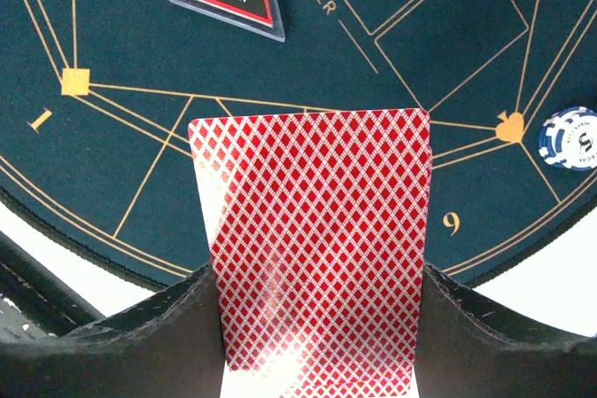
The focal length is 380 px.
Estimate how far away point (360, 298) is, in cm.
9.8
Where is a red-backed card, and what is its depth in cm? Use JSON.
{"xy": [313, 179], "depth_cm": 10.3}
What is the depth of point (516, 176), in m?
0.275
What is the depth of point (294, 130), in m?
0.099
